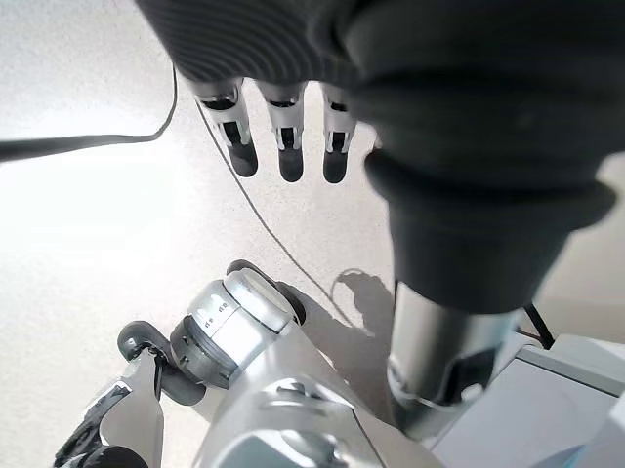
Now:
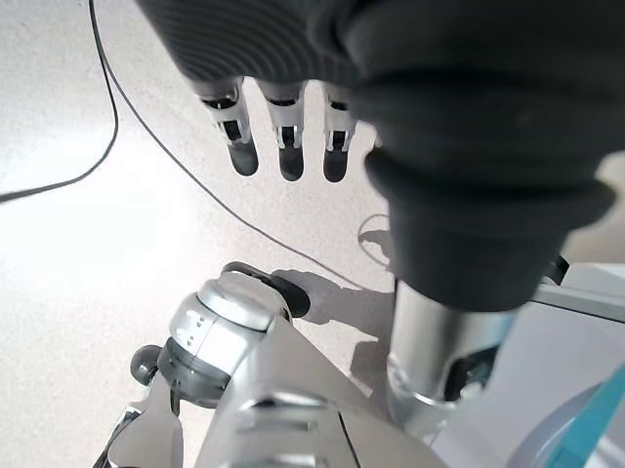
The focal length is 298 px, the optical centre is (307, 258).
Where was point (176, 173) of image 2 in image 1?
[211, 164]
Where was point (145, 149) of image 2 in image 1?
[189, 136]
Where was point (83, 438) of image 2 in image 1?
[43, 403]
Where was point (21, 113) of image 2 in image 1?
[86, 74]
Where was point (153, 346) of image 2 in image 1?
[146, 323]
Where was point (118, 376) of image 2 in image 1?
[99, 347]
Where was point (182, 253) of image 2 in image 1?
[196, 239]
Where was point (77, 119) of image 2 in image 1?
[135, 93]
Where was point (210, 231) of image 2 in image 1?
[228, 225]
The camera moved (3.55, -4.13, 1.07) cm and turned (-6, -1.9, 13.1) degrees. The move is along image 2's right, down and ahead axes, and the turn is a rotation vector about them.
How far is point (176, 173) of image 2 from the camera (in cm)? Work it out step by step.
Same point in image 1: (211, 164)
Lens distortion: small
With the camera's turn undone = (211, 164) rotated by (6, 1.9, -13.1) degrees = (196, 154)
Shift in x = 196 - 176 = 20 px
Pixels from centre = 196 - 307 = -111 px
Depth = (focal length × move right - pixels from centre × move ahead) / shift = (298 × 3.55 - (-111) × 1.07) / 20 = (1057.9 - (-118.77)) / 20 = 1176.67 / 20 = 58.8 cm
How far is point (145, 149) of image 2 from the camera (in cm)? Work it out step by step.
Same point in image 1: (189, 136)
Lens distortion: small
With the camera's turn undone = (189, 136) rotated by (6, 1.9, -13.1) degrees = (166, 131)
Shift in x = 166 - 145 = 21 px
Pixels from centre = 166 - 307 = -141 px
Depth = (focal length × move right - pixels from centre × move ahead) / shift = (298 × 3.55 - (-141) × 1.07) / 21 = (1057.9 - (-150.87)) / 21 = 1208.77 / 21 = 57.6 cm
